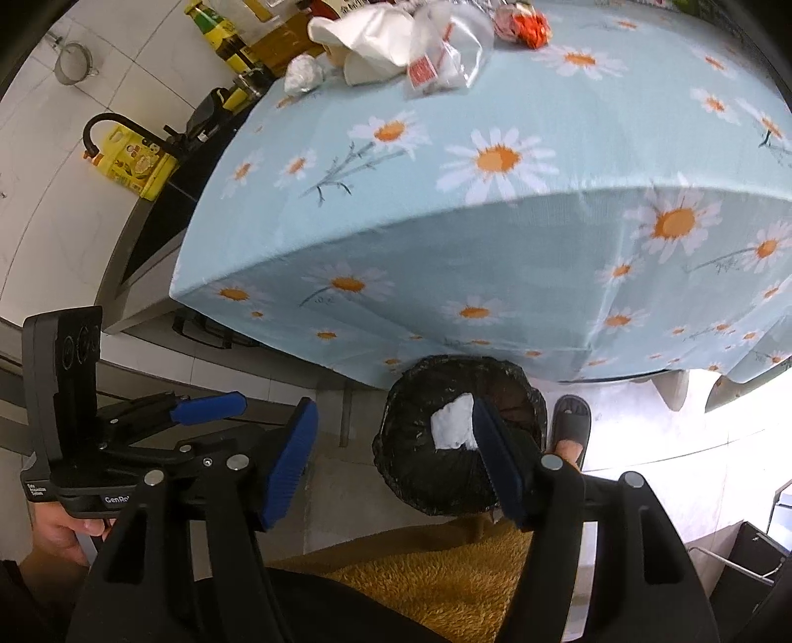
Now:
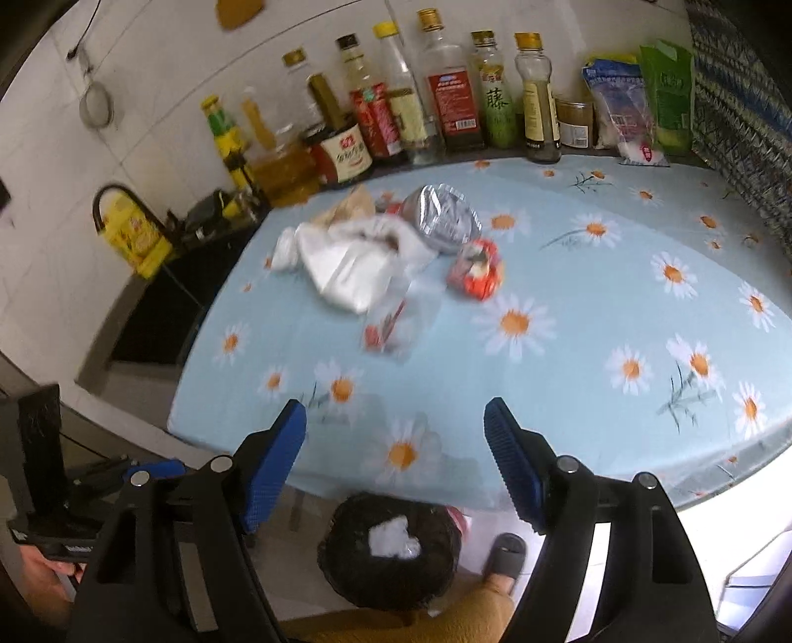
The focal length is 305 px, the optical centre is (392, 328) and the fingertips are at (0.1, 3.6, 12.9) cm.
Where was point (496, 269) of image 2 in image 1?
[542, 19]
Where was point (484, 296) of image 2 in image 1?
[537, 41]
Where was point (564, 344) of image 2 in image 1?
[639, 75]
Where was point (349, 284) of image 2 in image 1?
[381, 38]
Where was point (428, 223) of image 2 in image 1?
out of view
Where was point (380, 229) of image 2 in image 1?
[406, 4]
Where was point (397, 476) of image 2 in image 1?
[498, 180]
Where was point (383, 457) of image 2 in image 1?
[470, 166]
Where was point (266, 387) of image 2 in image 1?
[287, 175]
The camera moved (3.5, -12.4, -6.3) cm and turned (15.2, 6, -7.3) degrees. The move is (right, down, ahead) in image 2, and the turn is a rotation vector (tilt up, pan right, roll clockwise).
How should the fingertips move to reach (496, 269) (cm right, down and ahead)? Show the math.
Match in image 1: (542, 19)
Lens distortion: too large to triangulate
Depth: about 23.5 cm
Right of the camera: about 8.5 cm
Down from the camera: about -4.8 cm
Offset = (right, down, depth) - fingertips = (8.5, -4.8, 23.5) - (0.1, 3.6, 12.9) = (8.4, -8.4, 10.6) cm
If I closed now, would that point be between the fingertips? no
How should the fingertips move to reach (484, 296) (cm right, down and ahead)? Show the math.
Match in image 1: (537, 41)
Lens distortion: too large to triangulate
Depth: about 24.4 cm
Right of the camera: about 7.7 cm
Down from the camera: about -2.7 cm
Offset = (right, down, depth) - fingertips = (7.7, -2.7, 24.4) - (0.1, 3.6, 12.9) = (7.6, -6.3, 11.5) cm
If I closed now, would that point be between the fingertips? no
